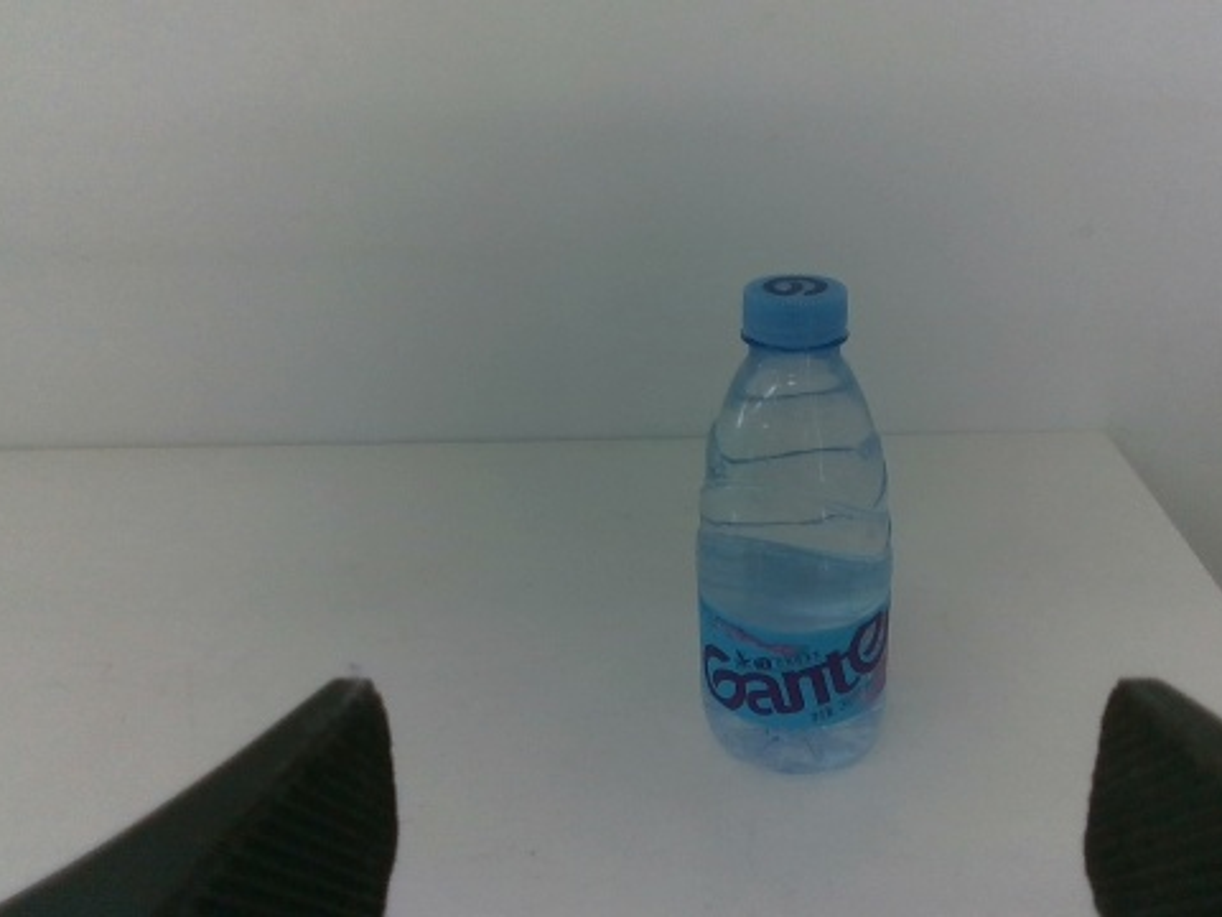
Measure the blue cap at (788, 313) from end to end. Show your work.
Real size ≈ 3.0 cm
Edges: (744, 313), (846, 313)
Size in pixels = 846 − 744 = 102 px
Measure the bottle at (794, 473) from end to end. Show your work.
Real size ≈ 16.3 cm
Edges: (794, 276), (794, 770)
Size in pixels = 770 − 276 = 494 px
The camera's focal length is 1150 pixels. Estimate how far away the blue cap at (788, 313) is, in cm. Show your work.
Distance from the camera = focal length × real size ÷ size in pixels = 1150 × 3.0 ÷ 102 = 33.8 cm
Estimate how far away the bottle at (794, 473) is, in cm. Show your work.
Distance from the camera = focal length × real size ÷ size in pixels = 1150 × 16.3 ÷ 494 = 37.9 cm
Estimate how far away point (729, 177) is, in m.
0.59
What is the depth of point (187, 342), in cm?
64.1
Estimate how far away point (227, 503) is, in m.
0.60
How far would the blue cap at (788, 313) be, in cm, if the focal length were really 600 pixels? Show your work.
Distance from the camera = focal length × real size ÷ size in pixels = 600 × 3.0 ÷ 102 = 17.6 cm
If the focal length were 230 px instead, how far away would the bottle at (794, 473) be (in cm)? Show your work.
Distance from the camera = focal length × real size ÷ size in pixels = 230 × 16.3 ÷ 494 = 7.6 cm
